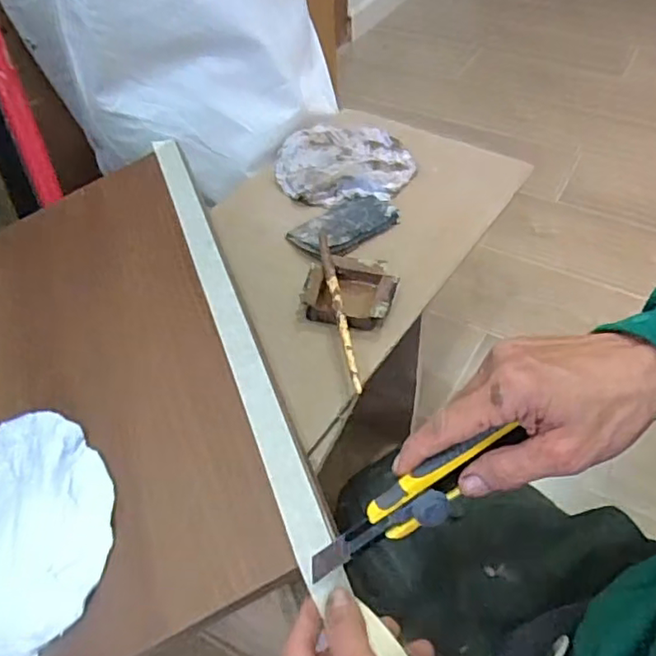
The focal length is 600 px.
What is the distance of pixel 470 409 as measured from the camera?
32.0 cm

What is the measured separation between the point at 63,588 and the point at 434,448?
0.854 feet

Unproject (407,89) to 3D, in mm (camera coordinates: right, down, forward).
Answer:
(217, -648, 1602)

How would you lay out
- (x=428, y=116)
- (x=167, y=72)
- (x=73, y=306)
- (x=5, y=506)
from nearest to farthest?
(x=5, y=506) < (x=73, y=306) < (x=167, y=72) < (x=428, y=116)

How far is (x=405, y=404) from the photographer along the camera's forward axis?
0.844 metres

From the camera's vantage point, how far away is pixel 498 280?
3.635 feet

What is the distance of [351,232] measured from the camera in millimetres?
672

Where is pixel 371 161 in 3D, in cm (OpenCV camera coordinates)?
(5.6, -21.2, 75.7)

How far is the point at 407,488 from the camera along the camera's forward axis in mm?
341

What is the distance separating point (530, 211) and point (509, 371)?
100.7 centimetres

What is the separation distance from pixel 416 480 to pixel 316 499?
0.259 feet

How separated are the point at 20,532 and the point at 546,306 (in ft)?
3.017

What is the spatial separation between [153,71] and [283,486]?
523mm

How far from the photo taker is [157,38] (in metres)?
0.661

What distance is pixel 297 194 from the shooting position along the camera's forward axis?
0.724 m

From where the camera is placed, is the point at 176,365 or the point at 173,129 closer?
the point at 176,365

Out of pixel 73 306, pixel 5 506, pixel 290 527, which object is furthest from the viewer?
pixel 73 306

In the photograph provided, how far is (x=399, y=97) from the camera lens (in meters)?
1.585

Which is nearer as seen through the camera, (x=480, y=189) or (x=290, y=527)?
(x=290, y=527)

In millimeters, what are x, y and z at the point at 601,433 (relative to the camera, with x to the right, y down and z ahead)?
(141, 54, 305)

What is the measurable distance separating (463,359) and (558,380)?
66.1cm

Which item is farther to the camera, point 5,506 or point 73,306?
point 73,306

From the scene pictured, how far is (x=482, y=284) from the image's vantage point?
1.096m
